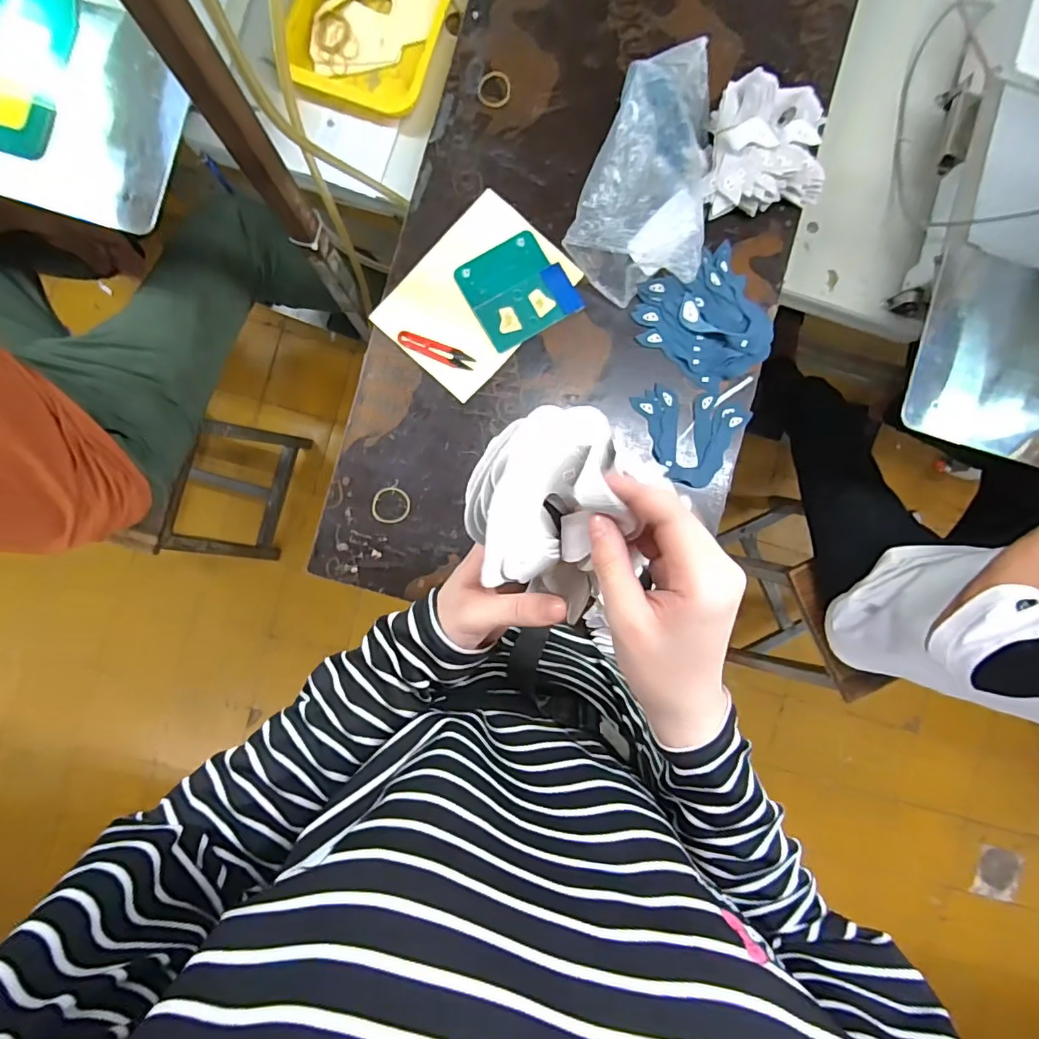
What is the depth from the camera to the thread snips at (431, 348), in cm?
67.6
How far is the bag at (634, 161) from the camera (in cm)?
64.9
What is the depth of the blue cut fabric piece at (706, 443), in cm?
69.4
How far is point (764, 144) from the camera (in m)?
0.62
